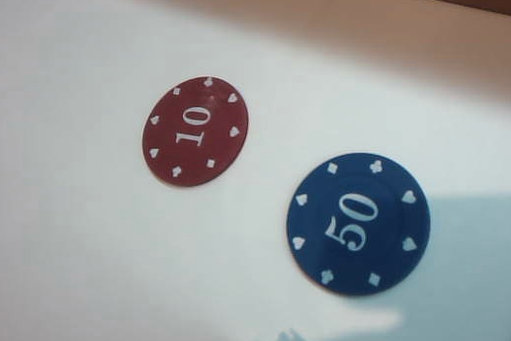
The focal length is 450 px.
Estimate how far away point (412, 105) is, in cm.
12.6
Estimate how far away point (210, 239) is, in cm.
13.5
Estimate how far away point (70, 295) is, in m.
0.147
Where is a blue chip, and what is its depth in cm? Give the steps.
Pixel: (360, 222)
Edges: (358, 152), (358, 296)
Apparent size = 296 − 152 = 144 px
True size ≈ 3.9 cm
Depth = focal length × true size ÷ apparent size = 450 × 3.9 ÷ 144 = 12.2 cm
